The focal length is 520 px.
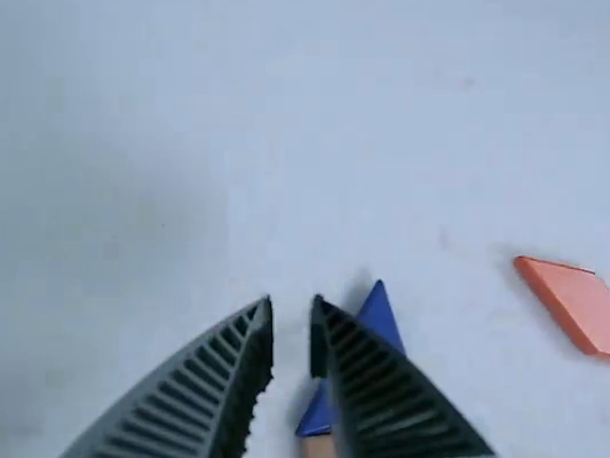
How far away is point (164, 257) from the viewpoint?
0.621ft

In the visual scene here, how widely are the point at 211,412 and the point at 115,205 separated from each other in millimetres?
122

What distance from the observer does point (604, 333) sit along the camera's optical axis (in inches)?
8.09

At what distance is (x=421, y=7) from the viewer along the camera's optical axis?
238 mm

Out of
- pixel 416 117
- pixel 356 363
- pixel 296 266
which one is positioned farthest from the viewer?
pixel 416 117

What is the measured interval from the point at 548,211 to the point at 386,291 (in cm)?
8.5

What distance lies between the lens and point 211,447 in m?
0.083

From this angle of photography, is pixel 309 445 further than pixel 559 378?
No

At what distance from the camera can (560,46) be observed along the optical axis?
0.803ft

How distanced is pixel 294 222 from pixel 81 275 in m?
0.079

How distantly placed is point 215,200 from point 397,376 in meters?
0.118

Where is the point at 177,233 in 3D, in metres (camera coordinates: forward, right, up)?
(0.192, -0.047, -0.001)

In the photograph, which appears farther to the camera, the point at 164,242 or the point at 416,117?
the point at 416,117

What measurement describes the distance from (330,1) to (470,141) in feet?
0.290

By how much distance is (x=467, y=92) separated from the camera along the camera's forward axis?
0.230 m

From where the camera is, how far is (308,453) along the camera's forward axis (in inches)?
6.87

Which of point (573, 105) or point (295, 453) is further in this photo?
point (573, 105)

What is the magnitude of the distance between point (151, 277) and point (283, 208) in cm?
5.5

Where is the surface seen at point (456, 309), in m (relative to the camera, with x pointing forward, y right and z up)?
(0.202, 0.059, -0.031)

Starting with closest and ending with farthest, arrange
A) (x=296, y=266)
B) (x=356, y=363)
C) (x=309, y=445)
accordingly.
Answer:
(x=356, y=363), (x=309, y=445), (x=296, y=266)

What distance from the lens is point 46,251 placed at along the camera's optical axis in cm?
18.4

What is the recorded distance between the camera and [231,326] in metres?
0.111

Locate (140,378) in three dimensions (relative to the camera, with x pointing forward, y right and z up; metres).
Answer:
(0.177, -0.056, -0.051)
